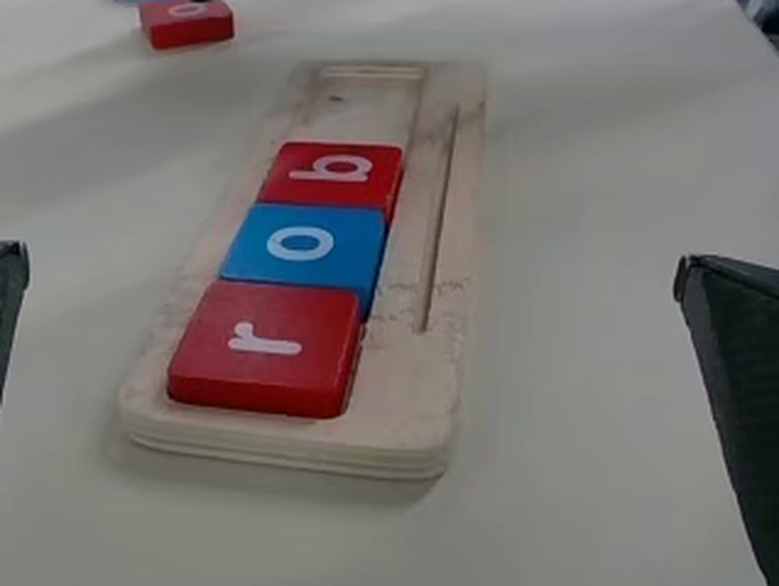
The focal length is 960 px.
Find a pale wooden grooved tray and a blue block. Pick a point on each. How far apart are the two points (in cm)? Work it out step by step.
Pale wooden grooved tray: pixel (393, 432), depth ≈ 15.2 cm
Blue block: pixel (290, 243), depth ≈ 19.3 cm
Gap across the image ≈ 3.3 cm
Depth gap = 19.3 - 15.2 = 4.1 cm
Straight-line distance = √(gap across the image² + depth gap²) = √(3.3² + 4.1²) = 5.3 cm
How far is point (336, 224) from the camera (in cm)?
19.9
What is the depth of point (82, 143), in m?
0.27
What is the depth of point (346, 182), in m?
0.22
